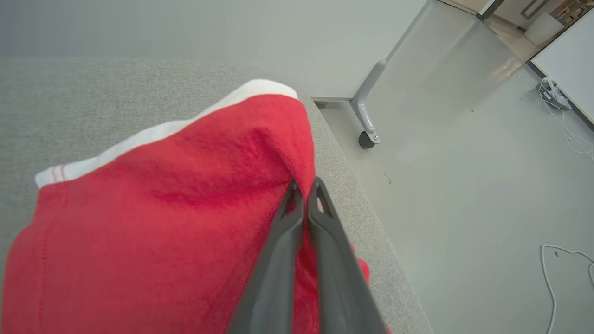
**Question:** The spot at (400,194) from the spot at (287,27), distance? (in inches) Return JSON.
**Answer:** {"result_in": 22.8}

**Question:** The spot at (61,147) from the spot at (139,155), distance? (in inches) Return JSON.
**Answer:** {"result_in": 3.2}

**Question:** The spot at (356,68) from the spot at (351,30), distance? (in inches) Return JSON.
**Answer:** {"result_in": 5.7}

**Question:** please estimate depth for the spot at (123,168)
(in inches) Return JSON.
**Answer:** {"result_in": 5.5}

